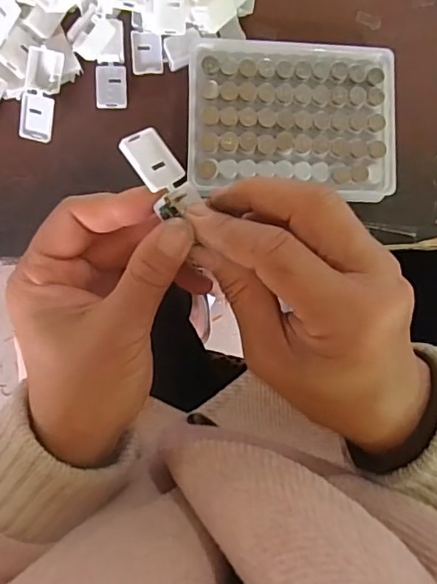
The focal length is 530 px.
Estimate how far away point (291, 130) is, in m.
0.325
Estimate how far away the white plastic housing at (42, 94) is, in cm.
32.9
